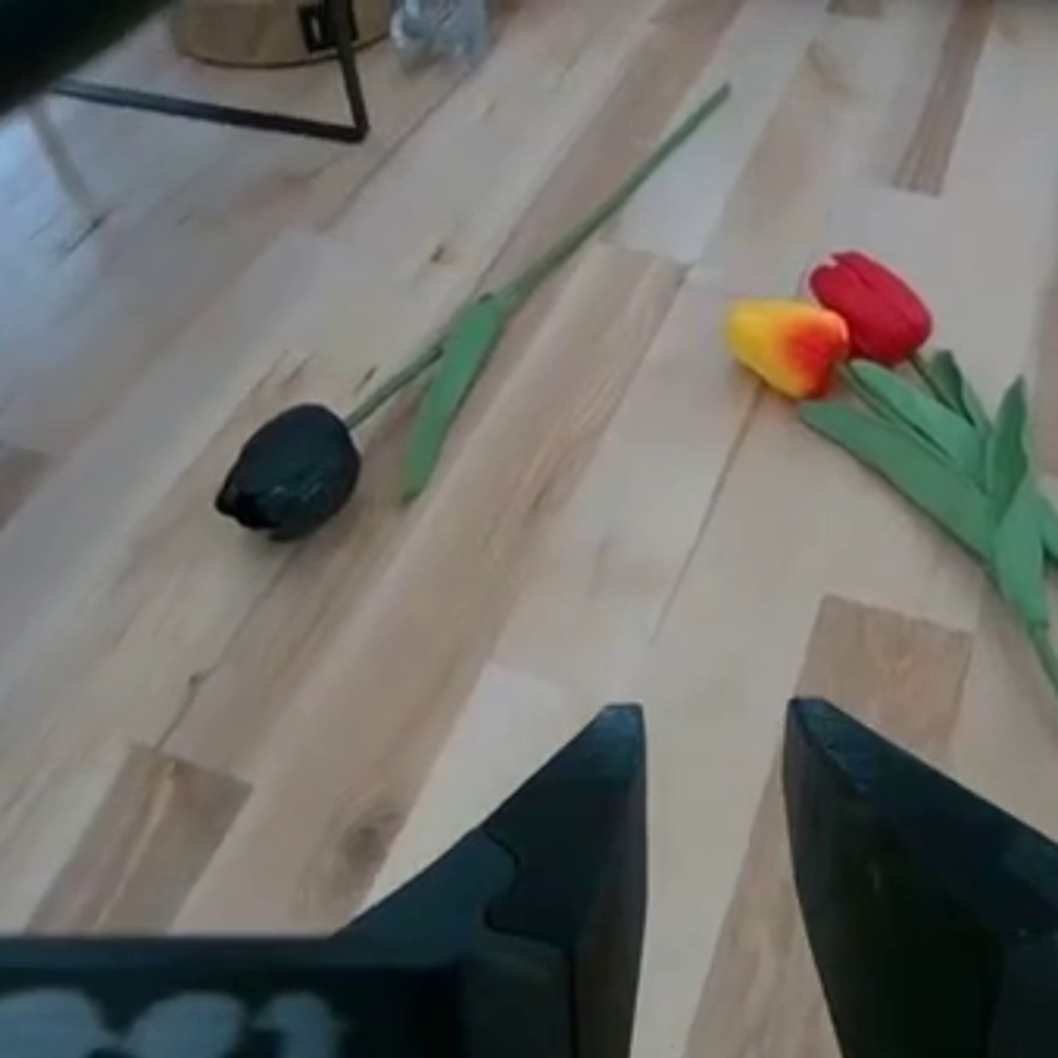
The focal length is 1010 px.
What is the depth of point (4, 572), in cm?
32.0
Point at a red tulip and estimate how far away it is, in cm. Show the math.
Position in the image: (878, 307)
Opposite edges: (837, 252), (907, 359)
Apparent size = √((907 − 837)² + (359 − 252)²) = 128 px
Physical size ≈ 4.7 cm
Depth = focal length × physical size ÷ apparent size = 1010 × 4.7 ÷ 128 = 37.1 cm
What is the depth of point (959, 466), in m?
0.325
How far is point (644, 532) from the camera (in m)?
0.327
